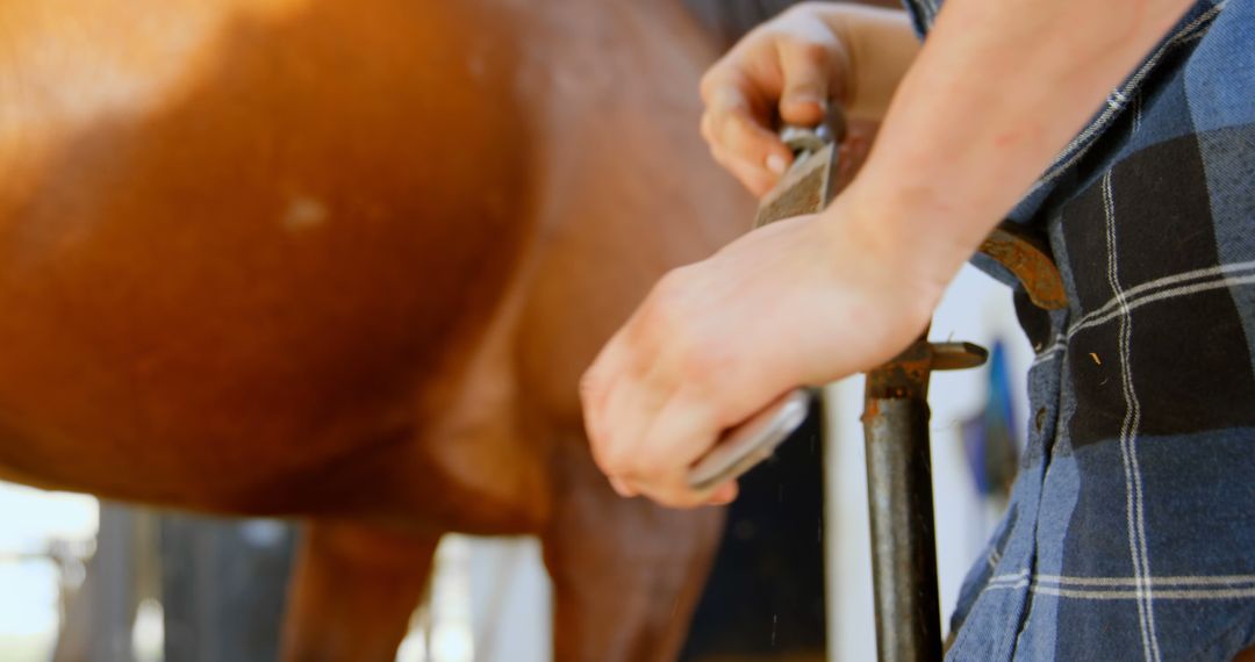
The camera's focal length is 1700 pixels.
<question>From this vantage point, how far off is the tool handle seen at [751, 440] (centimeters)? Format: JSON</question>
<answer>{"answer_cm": 53}</answer>
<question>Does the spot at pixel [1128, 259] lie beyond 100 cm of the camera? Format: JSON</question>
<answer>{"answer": false}</answer>
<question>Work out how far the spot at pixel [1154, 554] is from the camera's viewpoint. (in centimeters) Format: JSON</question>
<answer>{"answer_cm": 61}</answer>
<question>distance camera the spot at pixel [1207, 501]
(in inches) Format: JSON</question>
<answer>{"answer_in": 24}</answer>
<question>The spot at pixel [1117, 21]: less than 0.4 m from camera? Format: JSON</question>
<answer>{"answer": false}</answer>
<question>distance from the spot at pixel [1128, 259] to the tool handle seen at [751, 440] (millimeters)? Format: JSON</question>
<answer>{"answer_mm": 194}</answer>
